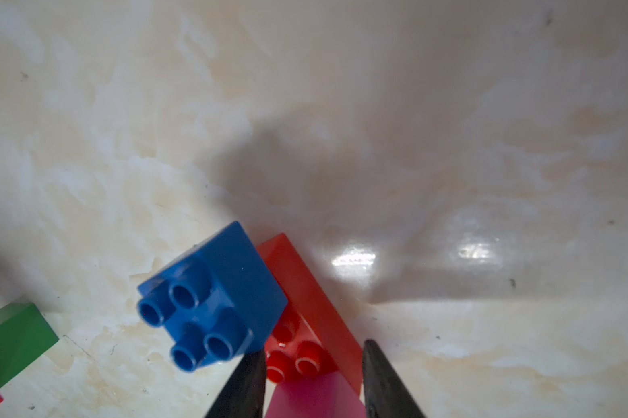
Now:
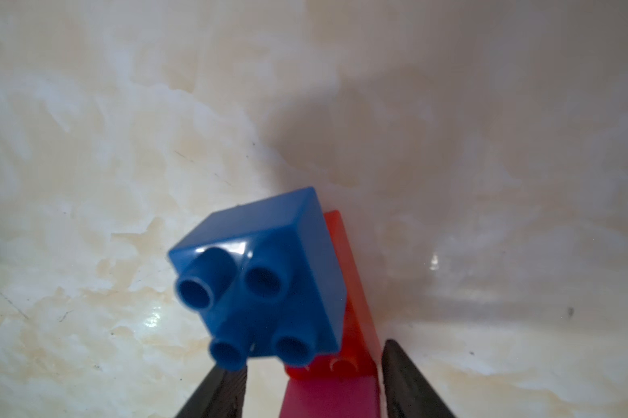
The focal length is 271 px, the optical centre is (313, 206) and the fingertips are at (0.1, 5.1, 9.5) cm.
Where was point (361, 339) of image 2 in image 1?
[317, 339]
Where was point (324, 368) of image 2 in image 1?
[294, 370]
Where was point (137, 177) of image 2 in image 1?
[135, 228]
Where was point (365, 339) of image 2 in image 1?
[322, 339]
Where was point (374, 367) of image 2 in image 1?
[335, 364]
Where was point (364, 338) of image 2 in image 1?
[320, 338]
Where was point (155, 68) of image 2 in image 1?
[128, 145]
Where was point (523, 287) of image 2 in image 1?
[460, 265]
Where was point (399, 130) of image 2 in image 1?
[308, 151]
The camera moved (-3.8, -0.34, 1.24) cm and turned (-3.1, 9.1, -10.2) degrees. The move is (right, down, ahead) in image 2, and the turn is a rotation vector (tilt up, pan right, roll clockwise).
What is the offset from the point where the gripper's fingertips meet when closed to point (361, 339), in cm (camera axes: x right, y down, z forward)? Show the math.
In image 1: (317, 339)
Lens distortion: small
Without the rotation = (317, 339) rotated by (3.1, -9.1, 10.2) degrees = (252, 318)
Disparity in x = 252 − 361 = -109 px
Pixels from centre = 252 − 313 = -61 px
Depth = (focal length × move right − pixels from centre × move ahead) / disparity = (271 × (-3.8) − (-61) × 1.24) / (-109) = (-1029.8 − (-75.64)) / (-109) = -954.16 / (-109) = 8.8 cm
Right of the camera ≈ 1.6 cm
Down from the camera ≈ 4.0 cm
Offset = (right, down, depth) − fingertips = (1.6, 4.0, 8.8) − (0.1, 5.1, 9.5) = (1.5, -1.1, -0.7) cm
Between the fingers? maybe
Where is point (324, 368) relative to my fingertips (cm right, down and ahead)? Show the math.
In image 1: (294, 370)
Lens distortion: small
Without the rotation = (294, 370) rotated by (3.1, -9.1, 10.2) degrees = (223, 346)
Disparity in x = 223 − 324 = -101 px
Pixels from centre = 223 − 313 = -90 px
Depth = (focal length × move right − pixels from centre × move ahead) / disparity = (271 × (-3.8) − (-90) × 1.24) / (-101) = (-1029.8 − (-111.6)) / (-101) = -918.2 / (-101) = 9.1 cm
Right of the camera ≈ 0.4 cm
Down from the camera ≈ 5.1 cm
Offset = (right, down, depth) − fingertips = (0.4, 5.1, 9.1) − (0.1, 5.1, 9.5) = (0.3, 0.0, -0.4) cm
Between the fingers? yes
